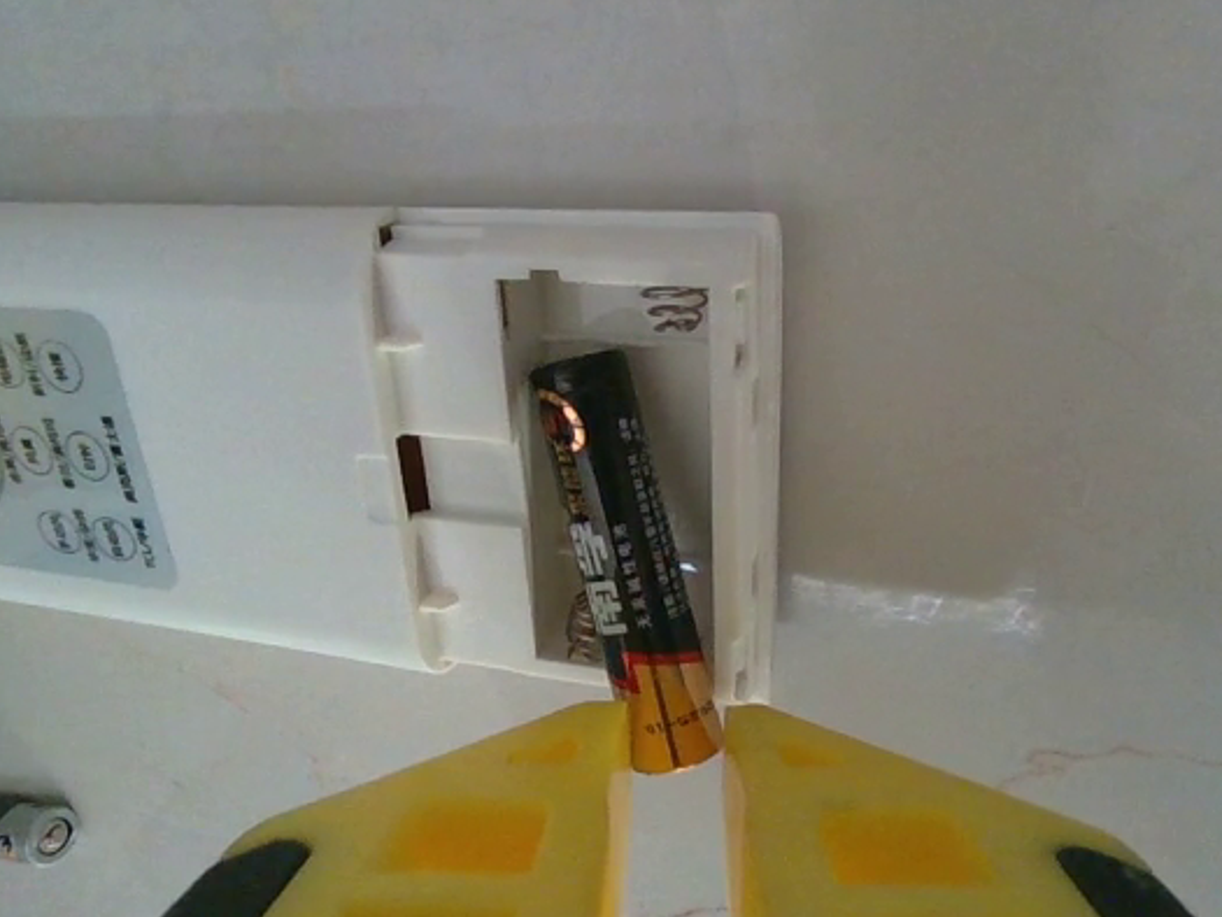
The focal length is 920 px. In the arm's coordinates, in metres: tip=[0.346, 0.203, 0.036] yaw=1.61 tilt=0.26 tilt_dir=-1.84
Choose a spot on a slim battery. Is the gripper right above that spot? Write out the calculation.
Slim battery: pixel (613, 559)
Where the gripper would land: (680, 741)
Gap right in the image ≈ -0.008 m
Gap up in the image ≈ 0.019 m
Image right, in the arm's axes = (cos(yaw), sin(yaw)) = (cos(1.61), sin(1.61)) = (-0.039, 0.999)
Image up, in the arm's axes = (-sin(yaw), cos(yaw)) = (-0.999, -0.039)
Move = gap right * image right + gap up * image up = -0.008 * (-0.039, 0.999) + 0.019 * (-0.999, -0.039) = (-0.019, -0.009) m
New position = tip + move = (0.346, 0.203) + (-0.019, -0.009) = (0.327, 0.194) m
Length of the move = sqrt((-0.019)^2 + (-0.009)^2) = 0.021 m
Lined up (within 0.02 m)? 0.021 >= 0.02, so no
